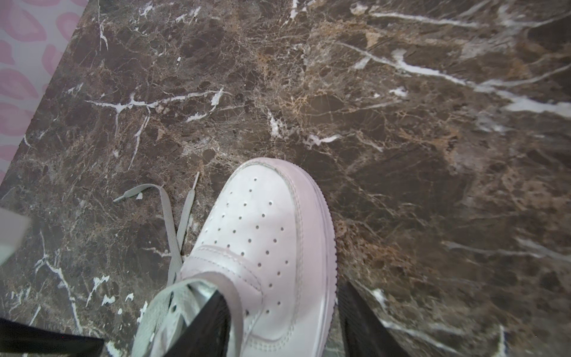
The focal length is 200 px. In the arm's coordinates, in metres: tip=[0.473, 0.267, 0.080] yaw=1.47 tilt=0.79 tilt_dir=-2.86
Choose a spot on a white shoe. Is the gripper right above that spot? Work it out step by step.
White shoe: pixel (262, 254)
Where the gripper would land: (293, 284)
Offset right in the image ≈ -0.014 m
Offset up in the image ≈ 0.015 m
Image right, in the arm's axes = (cos(yaw), sin(yaw)) = (cos(1.47), sin(1.47)) = (0.101, 0.995)
Image up, in the arm's axes = (-sin(yaw), cos(yaw)) = (-0.995, 0.101)
Move = offset right × image right + offset up × image up = -0.014 × (0.101, 0.995) + 0.015 × (-0.995, 0.101) = (-0.016, -0.012) m
Target = tip + move = (0.473, 0.267) + (-0.016, -0.012) = (0.457, 0.255) m
Length of the move = √((-0.016)² + (-0.012)²) = 0.02000 m
Lined up (within 0.02 m)? 0.02000 ≥ 0.02, so no
